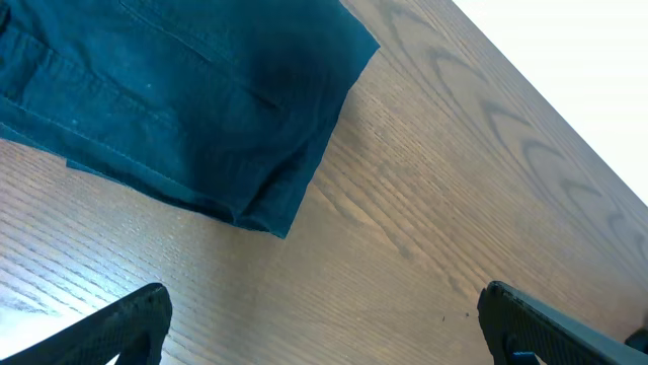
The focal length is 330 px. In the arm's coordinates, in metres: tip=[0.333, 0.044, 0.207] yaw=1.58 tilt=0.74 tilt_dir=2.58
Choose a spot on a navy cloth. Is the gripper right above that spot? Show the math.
Navy cloth: at (180, 92)
Spot straight below the gripper: (214, 254)
Error right in the image ≈ -0.039 m
Error up in the image ≈ 0.124 m
Image right, in the arm's axes = (cos(yaw), sin(yaw)) = (cos(1.58), sin(1.58)) = (-0.009, 1.000)
Image up, in the arm's axes = (-sin(yaw), cos(yaw)) = (-1.000, -0.009)
Move = error right × image right + error up × image up = -0.039 × (-0.009, 1.000) + 0.124 × (-1.000, -0.009) = (-0.124, -0.040) m
Target = tip + move = (0.333, 0.044) + (-0.124, -0.040) = (0.209, 0.004) m
Length of the move = √((-0.124)² + (-0.040)²) = 0.130 m
Lined up (within 0.02 m)? 0.130 ≥ 0.02, so no
